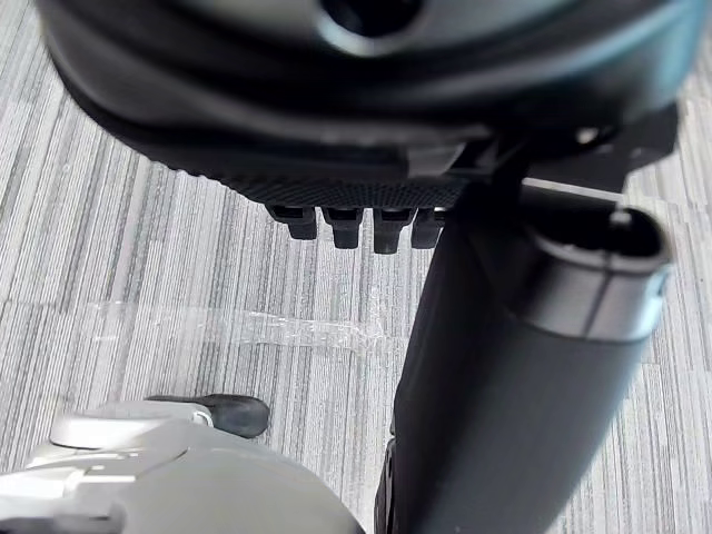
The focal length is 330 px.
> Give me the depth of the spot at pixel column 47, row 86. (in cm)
58.2cm
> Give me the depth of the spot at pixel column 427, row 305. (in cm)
5.6cm
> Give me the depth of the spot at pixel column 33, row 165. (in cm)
55.0cm
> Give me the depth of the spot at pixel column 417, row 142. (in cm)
4.4cm
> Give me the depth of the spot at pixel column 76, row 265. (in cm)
53.2cm
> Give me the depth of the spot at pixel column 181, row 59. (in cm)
3.8cm
